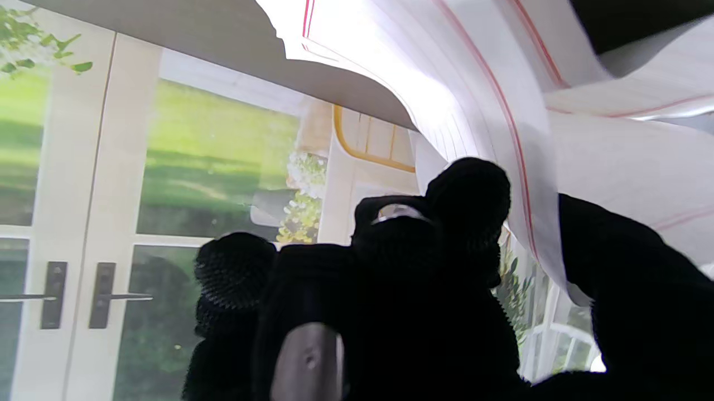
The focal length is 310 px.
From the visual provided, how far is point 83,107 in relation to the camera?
308mm

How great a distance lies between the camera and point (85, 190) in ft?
1.041

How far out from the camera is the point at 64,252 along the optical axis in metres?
0.315

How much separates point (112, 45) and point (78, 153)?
11.8 centimetres

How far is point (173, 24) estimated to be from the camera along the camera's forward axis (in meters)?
0.266

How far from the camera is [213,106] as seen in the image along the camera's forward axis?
36.9 centimetres

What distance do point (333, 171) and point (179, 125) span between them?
208mm

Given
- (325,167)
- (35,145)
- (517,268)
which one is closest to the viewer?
(35,145)

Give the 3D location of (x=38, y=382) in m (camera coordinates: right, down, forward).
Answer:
(-0.343, 0.195, 0.312)

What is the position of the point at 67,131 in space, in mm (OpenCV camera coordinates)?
(-300, -67, 304)

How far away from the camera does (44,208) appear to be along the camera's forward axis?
0.303m

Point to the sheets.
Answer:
[502,83]

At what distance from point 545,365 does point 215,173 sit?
1005mm

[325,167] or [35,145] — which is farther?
[325,167]

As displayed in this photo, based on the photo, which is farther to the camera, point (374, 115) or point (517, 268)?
point (517, 268)

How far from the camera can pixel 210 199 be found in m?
0.375

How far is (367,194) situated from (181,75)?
0.980ft

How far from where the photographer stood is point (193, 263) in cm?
37.2
